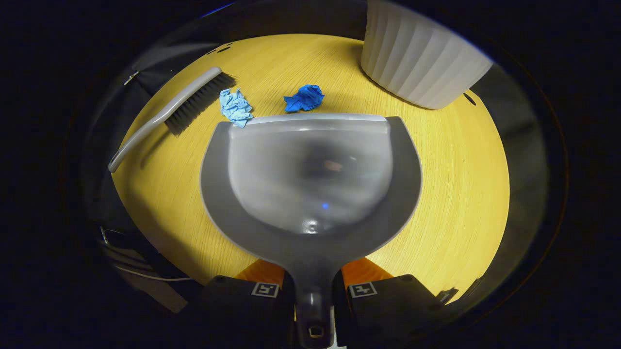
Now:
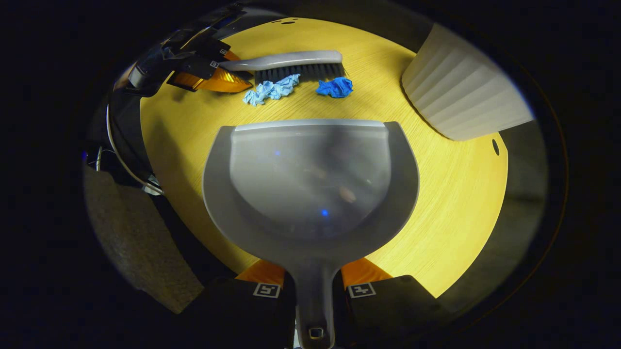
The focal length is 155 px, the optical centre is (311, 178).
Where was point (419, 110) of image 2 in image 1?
[395, 92]
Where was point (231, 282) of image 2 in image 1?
on the gripper
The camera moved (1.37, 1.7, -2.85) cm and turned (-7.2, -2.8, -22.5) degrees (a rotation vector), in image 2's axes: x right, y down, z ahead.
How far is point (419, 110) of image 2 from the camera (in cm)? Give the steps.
Same point in image 1: (395, 92)
Lens distortion: too large to triangulate
Depth ≈ 18.2 cm
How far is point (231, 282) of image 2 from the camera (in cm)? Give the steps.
Same point in image 1: it moves with the camera, so can't triangulate
Depth ≈ 6.2 cm
